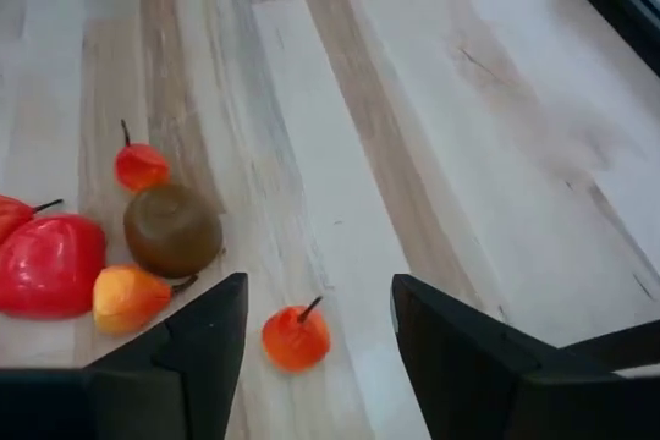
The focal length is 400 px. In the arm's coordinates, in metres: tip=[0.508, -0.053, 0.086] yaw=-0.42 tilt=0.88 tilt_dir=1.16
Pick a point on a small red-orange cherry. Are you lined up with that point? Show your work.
Small red-orange cherry: at (295, 339)
Going straight down, the gripper lands at: (307, 345)
Offset right in the picture ≈ -0.005 m
Offset up in the picture ≈ 0.002 m
Picture right, in the arm's axes = (cos(yaw), sin(yaw)) = (cos(-0.42), sin(-0.42)) = (0.913, -0.408)
Picture up, in the arm's axes = (-sin(yaw), cos(yaw)) = (0.408, 0.913)
Move = offset right * picture right + offset up * picture up = -0.005 * (0.913, -0.408) + 0.002 * (0.408, 0.913) = (-0.004, 0.004) m
Goal = tip + move = (0.508, -0.053) + (-0.004, 0.004) = (0.504, -0.049) m
Distance to move = sqrt((-0.004)^2 + 0.004^2) = 0.006 m
Lined up (within 0.02 m)? 0.006 < 0.02, so yes
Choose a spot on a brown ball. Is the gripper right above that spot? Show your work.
Brown ball: at (174, 229)
Going straight down, the gripper lands at: (307, 345)
Offset right in the picture ≈ -0.064 m
Offset up in the picture ≈ 0.053 m
Picture right, in the arm's axes = (cos(yaw), sin(yaw)) = (cos(-0.42), sin(-0.42)) = (0.913, -0.408)
Picture up, in the arm's axes = (-sin(yaw), cos(yaw)) = (0.408, 0.913)
Move = offset right * picture right + offset up * picture up = -0.064 * (0.913, -0.408) + 0.053 * (0.408, 0.913) = (-0.037, 0.075) m
Goal = tip + move = (0.508, -0.053) + (-0.037, 0.075) = (0.471, 0.022) m
Distance to move = sqrt((-0.037)^2 + 0.075^2) = 0.084 m
Lined up (within 0.02 m)? 0.084 >= 0.02, so no
